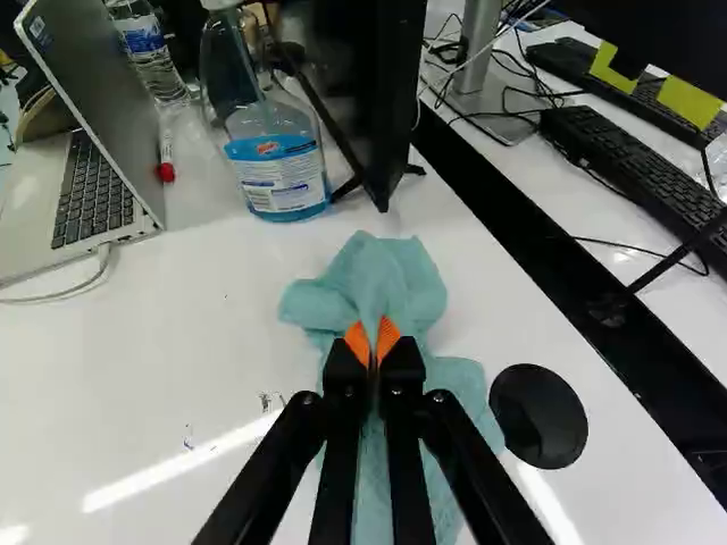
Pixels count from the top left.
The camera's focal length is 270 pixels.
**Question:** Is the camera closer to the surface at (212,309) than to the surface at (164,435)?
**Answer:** no

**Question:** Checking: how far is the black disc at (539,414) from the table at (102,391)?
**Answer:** 16.4 inches

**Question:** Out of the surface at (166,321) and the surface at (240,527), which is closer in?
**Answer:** the surface at (240,527)

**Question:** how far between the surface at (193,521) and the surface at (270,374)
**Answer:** 4.8 inches

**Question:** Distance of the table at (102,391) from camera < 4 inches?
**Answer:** no

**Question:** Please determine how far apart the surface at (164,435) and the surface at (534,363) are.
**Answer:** 14.1 inches

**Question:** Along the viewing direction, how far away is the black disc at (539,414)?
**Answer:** 9.9 inches

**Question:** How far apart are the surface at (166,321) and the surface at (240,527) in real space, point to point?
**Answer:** 11.3 inches

